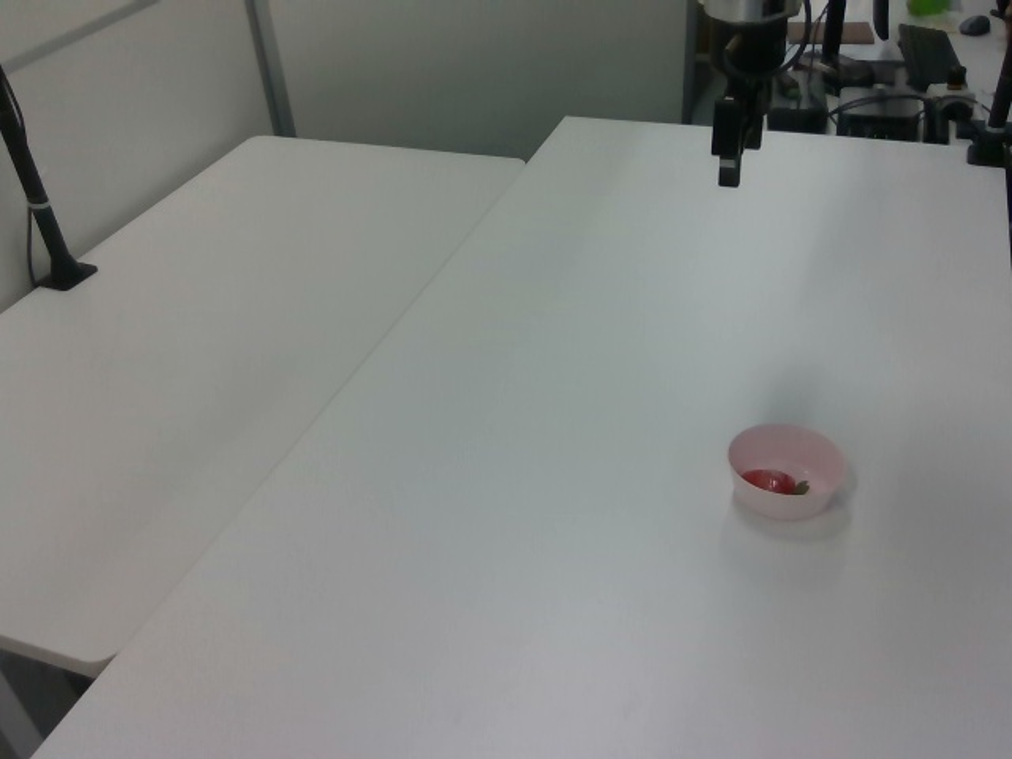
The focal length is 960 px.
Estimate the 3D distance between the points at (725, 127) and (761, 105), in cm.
10.3
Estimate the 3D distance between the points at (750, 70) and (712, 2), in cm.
7.6
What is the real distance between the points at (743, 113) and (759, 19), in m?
0.09
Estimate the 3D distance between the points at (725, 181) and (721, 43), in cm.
13.9
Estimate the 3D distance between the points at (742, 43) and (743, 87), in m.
0.04
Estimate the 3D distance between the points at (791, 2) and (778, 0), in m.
0.02
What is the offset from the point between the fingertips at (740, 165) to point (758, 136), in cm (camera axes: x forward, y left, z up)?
1.7, -2.4, 3.6
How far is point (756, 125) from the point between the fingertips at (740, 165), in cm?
5.1
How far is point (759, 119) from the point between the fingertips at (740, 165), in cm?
5.6
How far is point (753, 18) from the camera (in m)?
0.92
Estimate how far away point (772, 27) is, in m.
0.94
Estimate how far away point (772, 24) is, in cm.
94.2
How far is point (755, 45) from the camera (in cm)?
93.8
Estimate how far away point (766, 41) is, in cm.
93.7
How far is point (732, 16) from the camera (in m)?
0.92
